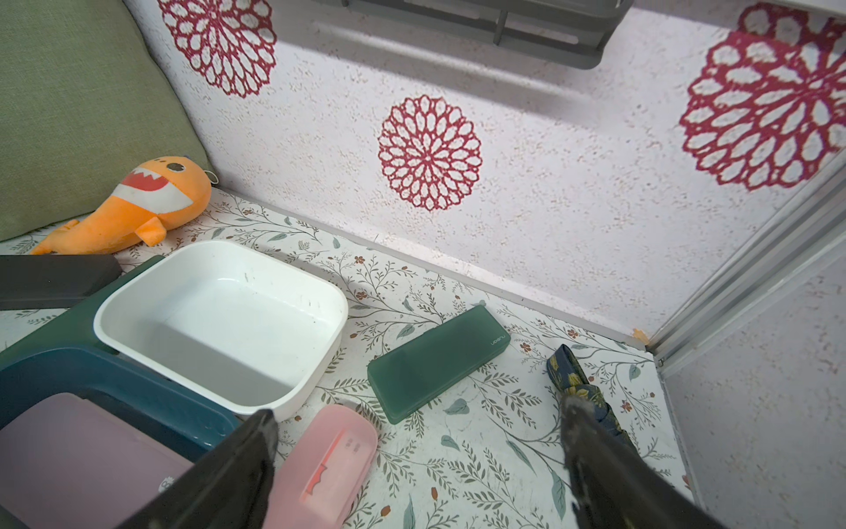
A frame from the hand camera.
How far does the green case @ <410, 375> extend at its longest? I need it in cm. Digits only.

19.6

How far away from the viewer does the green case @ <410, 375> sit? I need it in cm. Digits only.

36.8

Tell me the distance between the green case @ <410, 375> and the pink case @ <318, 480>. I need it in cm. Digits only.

13.5

